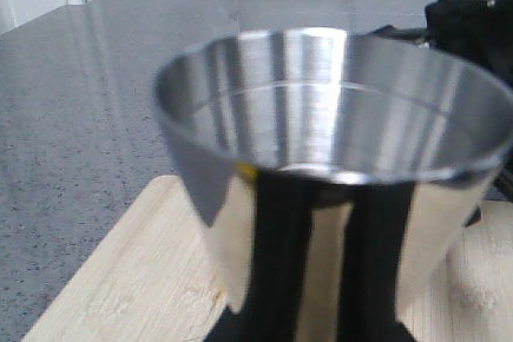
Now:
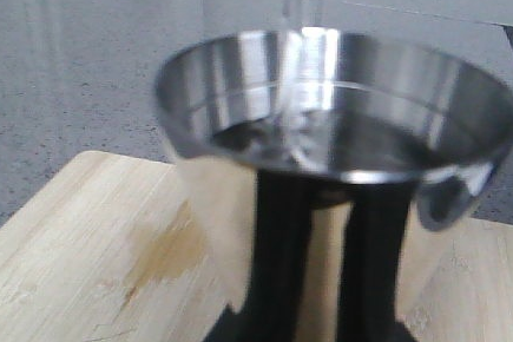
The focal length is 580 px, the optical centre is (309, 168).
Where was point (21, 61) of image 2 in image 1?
[87, 103]
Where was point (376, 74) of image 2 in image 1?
moved
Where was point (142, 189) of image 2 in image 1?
hidden
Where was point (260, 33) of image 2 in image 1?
moved
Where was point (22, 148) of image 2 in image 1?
[100, 180]
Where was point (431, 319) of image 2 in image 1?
[497, 299]
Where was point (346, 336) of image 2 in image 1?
on the gripper
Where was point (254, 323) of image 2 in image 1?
on the gripper
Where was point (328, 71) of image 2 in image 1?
moved
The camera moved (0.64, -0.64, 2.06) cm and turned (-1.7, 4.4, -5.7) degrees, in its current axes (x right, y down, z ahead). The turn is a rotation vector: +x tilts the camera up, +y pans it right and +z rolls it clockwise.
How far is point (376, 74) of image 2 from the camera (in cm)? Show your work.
In image 1: it moved, so can't triangulate
Estimated depth ≈ 9.6 cm
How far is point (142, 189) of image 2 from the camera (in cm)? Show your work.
In image 1: hidden, so can't triangulate
Estimated depth ≈ 30.6 cm
